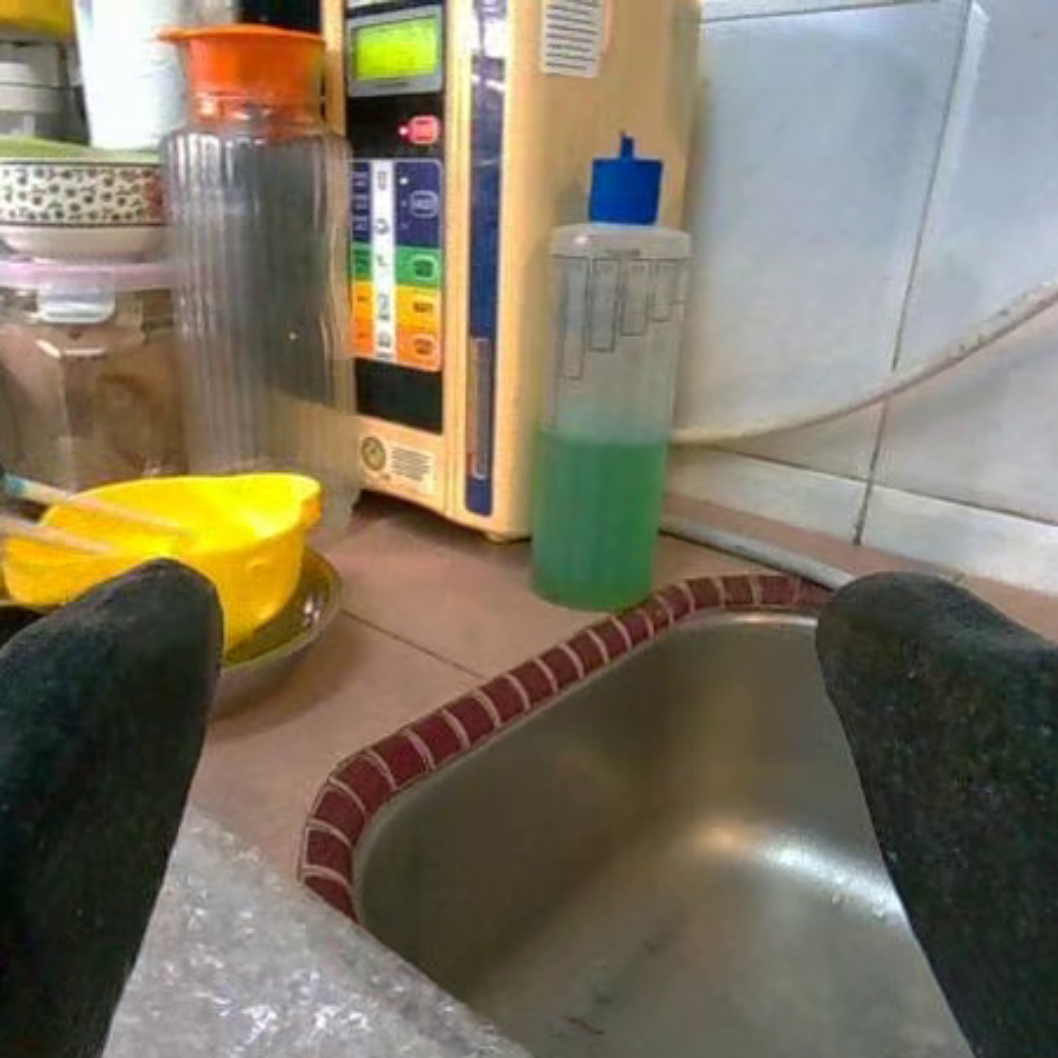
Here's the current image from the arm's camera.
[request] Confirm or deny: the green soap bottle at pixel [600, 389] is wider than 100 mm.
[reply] no
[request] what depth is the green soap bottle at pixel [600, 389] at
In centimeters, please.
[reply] 40.3
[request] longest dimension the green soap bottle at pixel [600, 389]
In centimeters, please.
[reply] 20.5
